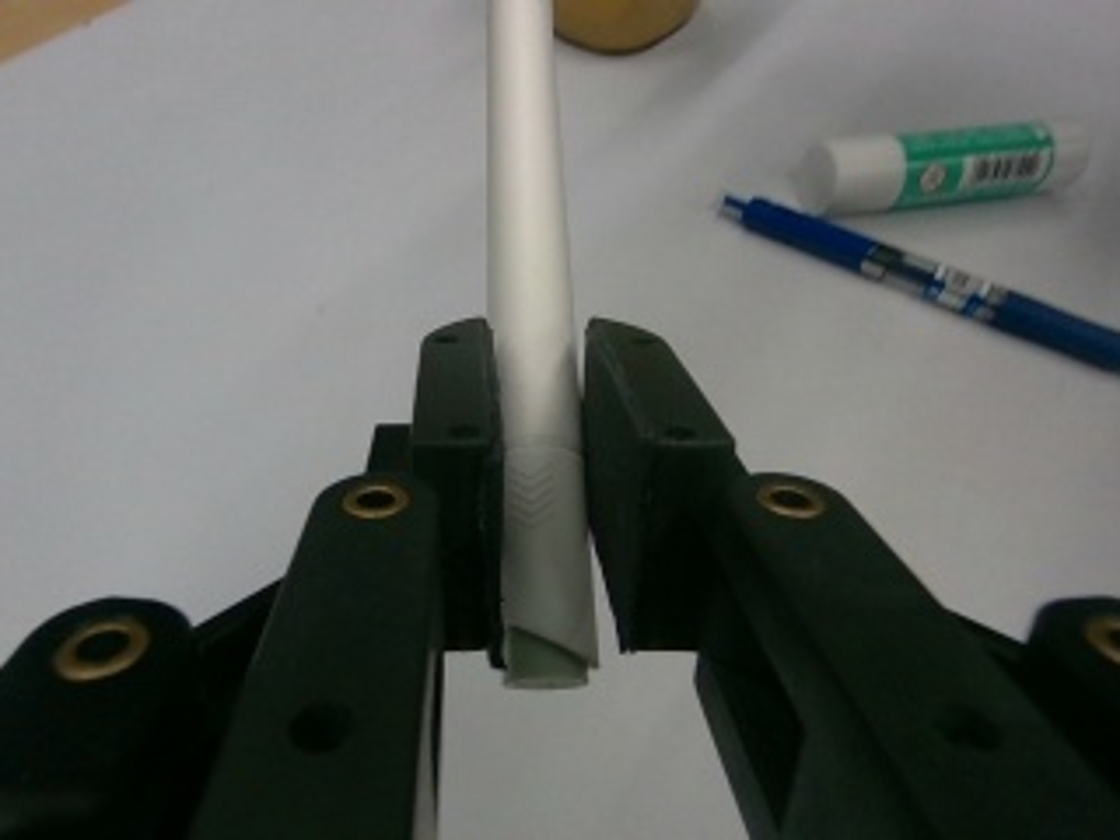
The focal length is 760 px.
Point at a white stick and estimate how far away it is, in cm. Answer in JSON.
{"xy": [533, 264], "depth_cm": 9.9}
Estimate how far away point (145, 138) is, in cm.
29.7
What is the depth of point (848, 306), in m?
0.249
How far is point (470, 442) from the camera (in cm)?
7.8
